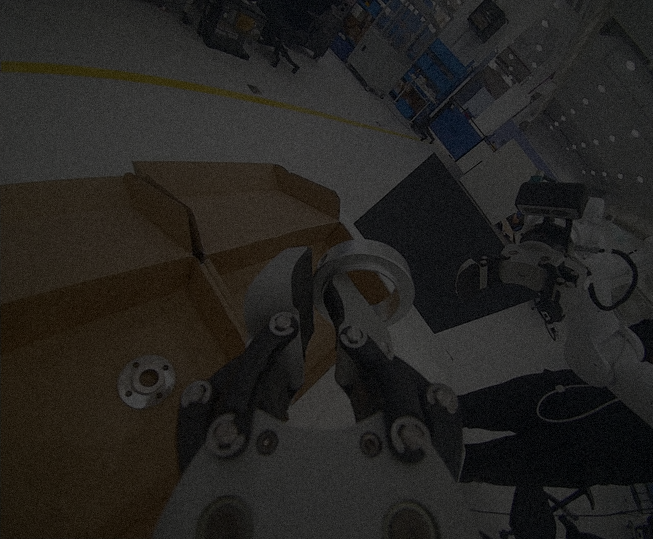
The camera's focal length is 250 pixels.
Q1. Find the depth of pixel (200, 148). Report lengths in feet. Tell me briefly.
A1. Roughly 5.0 feet from the viewpoint.

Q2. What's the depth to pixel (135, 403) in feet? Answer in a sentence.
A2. It's roughly 0.8 feet from the lens.

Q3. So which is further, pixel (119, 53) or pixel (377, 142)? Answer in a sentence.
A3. Pixel (377, 142), it's more distant.

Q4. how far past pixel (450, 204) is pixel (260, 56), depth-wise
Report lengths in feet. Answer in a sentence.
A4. The gap is 5.5 feet.

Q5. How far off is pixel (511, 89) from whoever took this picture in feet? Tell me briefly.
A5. Estimated at 17.3 feet.

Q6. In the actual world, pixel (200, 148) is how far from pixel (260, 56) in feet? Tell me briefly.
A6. Somewhere around 6.9 feet.

